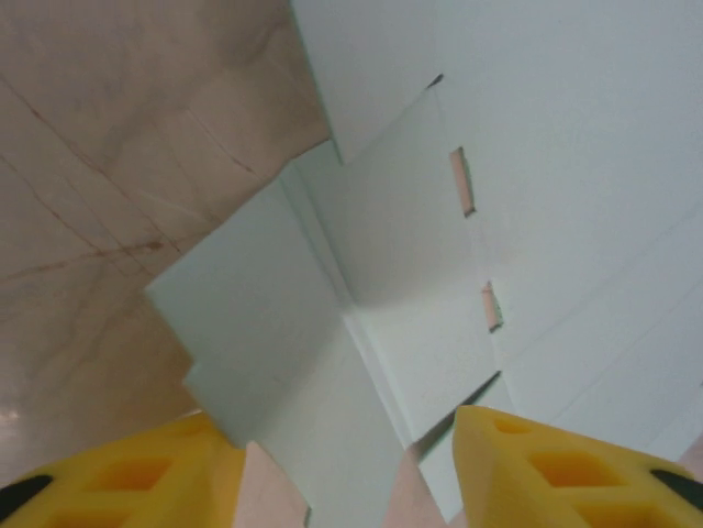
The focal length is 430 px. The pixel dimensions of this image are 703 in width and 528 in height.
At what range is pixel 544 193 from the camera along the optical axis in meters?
0.135

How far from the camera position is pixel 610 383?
201 mm

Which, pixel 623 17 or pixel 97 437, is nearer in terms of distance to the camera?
pixel 97 437

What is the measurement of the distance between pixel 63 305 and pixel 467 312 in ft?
0.349

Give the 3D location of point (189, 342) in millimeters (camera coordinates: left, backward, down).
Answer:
(33, -90, 16)

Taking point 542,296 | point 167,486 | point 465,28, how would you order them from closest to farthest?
point 167,486 < point 465,28 < point 542,296

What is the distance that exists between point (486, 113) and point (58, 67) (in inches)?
3.76

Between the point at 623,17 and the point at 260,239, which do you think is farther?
the point at 623,17

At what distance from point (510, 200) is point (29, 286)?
0.395ft

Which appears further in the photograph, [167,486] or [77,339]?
[77,339]

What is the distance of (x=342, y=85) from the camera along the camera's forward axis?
3.63 inches

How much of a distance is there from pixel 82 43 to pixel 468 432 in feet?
0.316

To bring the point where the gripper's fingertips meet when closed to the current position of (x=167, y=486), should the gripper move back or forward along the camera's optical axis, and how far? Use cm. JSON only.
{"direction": "back", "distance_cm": 3.1}

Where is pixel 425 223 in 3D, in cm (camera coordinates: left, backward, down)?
(-2.1, -11.5, -1.1)

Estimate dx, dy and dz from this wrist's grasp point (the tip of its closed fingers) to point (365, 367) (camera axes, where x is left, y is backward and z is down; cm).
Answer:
(-0.5, -2.8, -0.7)

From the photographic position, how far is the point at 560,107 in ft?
0.418

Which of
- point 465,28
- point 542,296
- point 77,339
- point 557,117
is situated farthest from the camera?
point 542,296

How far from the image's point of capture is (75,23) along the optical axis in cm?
6.7

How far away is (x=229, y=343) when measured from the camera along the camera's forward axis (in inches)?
3.79

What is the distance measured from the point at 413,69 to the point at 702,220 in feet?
0.586

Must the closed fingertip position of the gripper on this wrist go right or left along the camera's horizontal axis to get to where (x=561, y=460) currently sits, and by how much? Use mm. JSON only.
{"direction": "right", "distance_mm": 35}

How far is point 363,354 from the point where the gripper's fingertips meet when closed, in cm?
2.8

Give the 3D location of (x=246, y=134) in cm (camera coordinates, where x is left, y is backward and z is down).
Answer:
(2.0, -8.6, -2.6)

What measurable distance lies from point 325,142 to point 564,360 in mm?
138

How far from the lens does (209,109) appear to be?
81 mm

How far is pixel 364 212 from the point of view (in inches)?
4.13

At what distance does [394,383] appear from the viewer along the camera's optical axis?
128 mm
